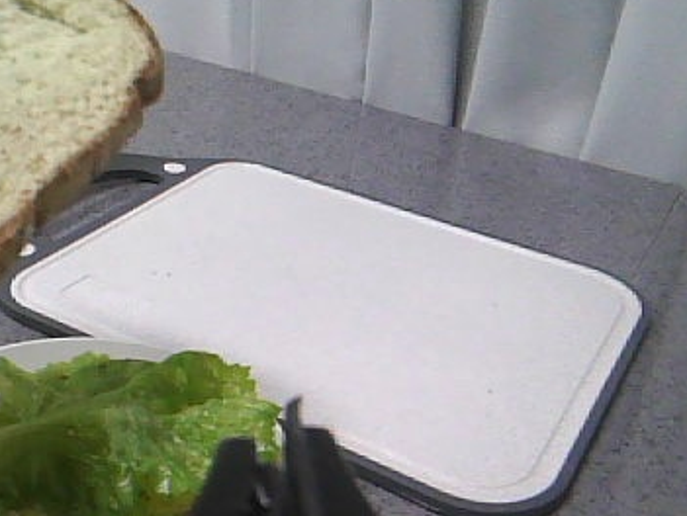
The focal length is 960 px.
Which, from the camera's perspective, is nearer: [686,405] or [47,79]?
[47,79]

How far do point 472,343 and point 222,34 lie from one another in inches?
18.84

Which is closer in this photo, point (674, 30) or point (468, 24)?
point (674, 30)

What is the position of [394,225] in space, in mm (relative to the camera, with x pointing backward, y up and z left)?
(-629, 21, -33)

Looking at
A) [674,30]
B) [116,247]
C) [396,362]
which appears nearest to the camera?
[396,362]

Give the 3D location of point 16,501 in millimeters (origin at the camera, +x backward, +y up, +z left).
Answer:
(-355, -91, 122)

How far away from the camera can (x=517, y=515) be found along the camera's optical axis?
41.2 cm

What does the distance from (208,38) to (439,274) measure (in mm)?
423

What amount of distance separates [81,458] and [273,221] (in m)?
0.281

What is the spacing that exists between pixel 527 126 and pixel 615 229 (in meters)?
0.152

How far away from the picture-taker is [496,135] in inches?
31.69

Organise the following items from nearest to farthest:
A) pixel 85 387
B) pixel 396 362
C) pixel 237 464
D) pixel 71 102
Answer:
1. pixel 237 464
2. pixel 71 102
3. pixel 85 387
4. pixel 396 362

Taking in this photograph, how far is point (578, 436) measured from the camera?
1.508ft

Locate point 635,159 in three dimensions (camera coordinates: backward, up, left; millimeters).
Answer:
(-764, 76, -222)

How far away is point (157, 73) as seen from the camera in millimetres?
340

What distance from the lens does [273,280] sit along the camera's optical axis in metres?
0.554

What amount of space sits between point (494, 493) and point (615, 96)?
0.422 metres

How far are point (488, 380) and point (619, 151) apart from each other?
1.119 feet

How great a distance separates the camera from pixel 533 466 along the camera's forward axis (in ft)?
1.438

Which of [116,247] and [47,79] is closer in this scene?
[47,79]

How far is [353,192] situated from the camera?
0.682 meters

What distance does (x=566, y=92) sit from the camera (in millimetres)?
775

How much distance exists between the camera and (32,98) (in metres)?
0.306
